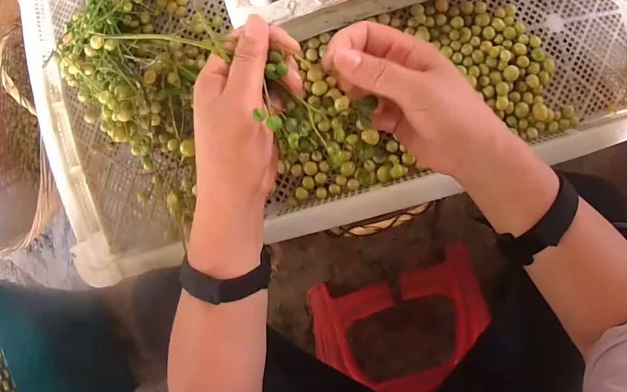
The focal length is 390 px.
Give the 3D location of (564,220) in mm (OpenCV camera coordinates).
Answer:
(177, 20, 231)

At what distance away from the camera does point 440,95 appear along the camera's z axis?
22.0cm

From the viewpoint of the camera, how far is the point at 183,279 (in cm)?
27.5

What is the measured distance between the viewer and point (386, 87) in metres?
0.22

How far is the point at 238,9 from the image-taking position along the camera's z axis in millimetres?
295

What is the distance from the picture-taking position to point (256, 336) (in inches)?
12.47

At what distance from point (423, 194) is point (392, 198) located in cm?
3.1

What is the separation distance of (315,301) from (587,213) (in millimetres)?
785

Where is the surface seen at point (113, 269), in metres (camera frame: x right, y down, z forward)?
(-0.266, 0.099, 0.455)

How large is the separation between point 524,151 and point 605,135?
217 millimetres

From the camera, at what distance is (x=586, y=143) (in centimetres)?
34.0

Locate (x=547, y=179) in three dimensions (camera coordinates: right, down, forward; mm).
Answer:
(164, -10, 235)

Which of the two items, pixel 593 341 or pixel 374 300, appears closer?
pixel 593 341

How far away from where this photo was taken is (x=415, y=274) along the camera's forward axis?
2.637ft

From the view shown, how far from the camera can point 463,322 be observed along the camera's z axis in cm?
64.4

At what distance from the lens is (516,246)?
270 millimetres

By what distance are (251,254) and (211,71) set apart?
13.1cm

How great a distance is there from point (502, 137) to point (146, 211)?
43.1 cm

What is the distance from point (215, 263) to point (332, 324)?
0.61 meters
